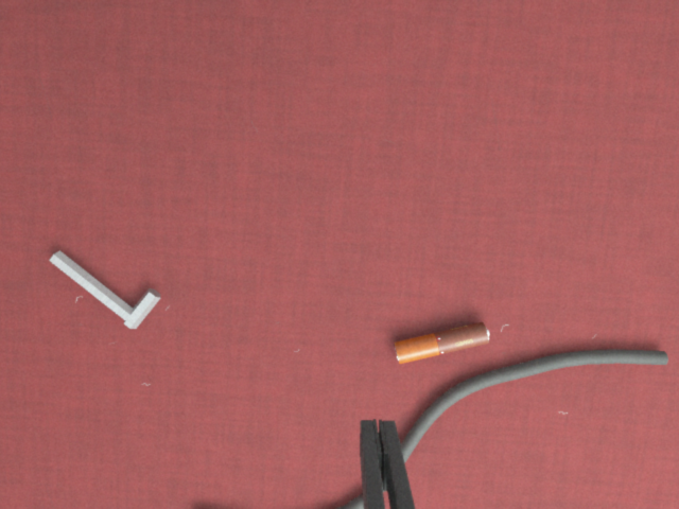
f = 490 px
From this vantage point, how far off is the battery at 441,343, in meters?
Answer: 0.230 m
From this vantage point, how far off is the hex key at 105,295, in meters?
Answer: 0.234 m
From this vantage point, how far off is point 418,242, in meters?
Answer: 0.234 m
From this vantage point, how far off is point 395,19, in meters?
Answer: 0.221 m
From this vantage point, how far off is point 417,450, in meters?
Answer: 0.249 m
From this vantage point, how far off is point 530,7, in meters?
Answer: 0.219 m
